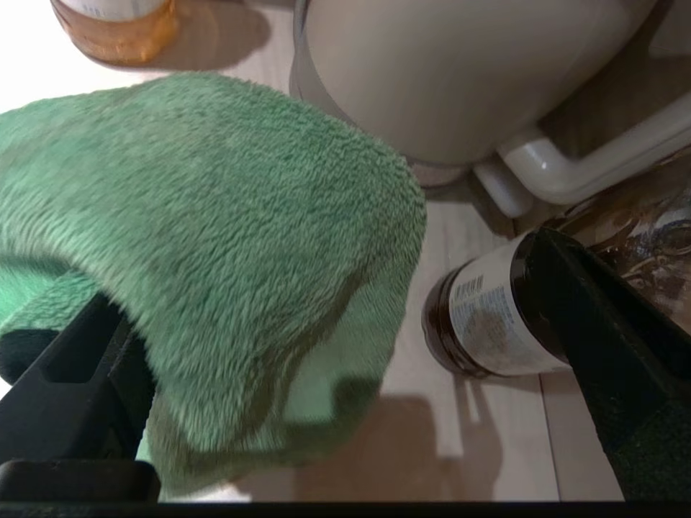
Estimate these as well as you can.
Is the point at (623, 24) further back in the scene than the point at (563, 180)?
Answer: Nope
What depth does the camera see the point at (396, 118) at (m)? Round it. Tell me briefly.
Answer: Roughly 0.22 m.
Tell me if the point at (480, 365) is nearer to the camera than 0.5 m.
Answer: Yep
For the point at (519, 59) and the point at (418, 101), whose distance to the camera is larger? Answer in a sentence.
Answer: The point at (418, 101) is farther.
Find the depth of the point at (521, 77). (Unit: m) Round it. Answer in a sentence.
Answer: I'd estimate 0.18 m.
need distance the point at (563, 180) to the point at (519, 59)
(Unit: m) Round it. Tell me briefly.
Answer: Best guess: 0.07 m.
